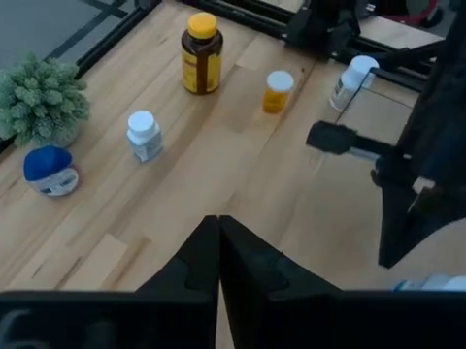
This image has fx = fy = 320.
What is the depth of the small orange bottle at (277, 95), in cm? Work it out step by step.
True size ≈ 7.4 cm
Endpoints: (274, 113), (282, 71)
Size in the image = √((282 − 274)² + (113 − 71)²) = 43 px
Depth = focal length × true size ÷ size in the image = 320 × 7.4 ÷ 43 = 55.1 cm
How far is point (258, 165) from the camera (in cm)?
53.6
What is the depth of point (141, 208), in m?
0.502
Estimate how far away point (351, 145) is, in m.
0.240
